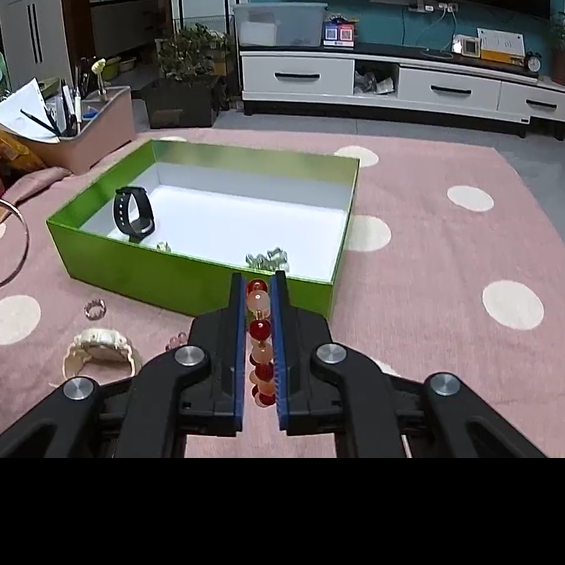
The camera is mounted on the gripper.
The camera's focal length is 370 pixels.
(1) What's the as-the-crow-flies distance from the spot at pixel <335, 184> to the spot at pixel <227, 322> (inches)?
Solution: 14.0
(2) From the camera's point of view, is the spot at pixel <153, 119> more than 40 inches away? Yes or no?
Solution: yes
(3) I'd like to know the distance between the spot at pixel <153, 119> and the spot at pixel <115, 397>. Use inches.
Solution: 79.9
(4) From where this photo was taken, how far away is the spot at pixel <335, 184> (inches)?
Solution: 16.9
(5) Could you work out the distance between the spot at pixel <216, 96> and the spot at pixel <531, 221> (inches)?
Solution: 70.3
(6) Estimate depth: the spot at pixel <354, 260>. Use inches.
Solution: 15.0
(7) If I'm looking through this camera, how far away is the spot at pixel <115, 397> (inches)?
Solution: 2.6
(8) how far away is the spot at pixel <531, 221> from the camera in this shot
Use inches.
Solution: 16.6
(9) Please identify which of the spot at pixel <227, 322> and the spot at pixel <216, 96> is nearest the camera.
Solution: spot at pixel <227, 322>
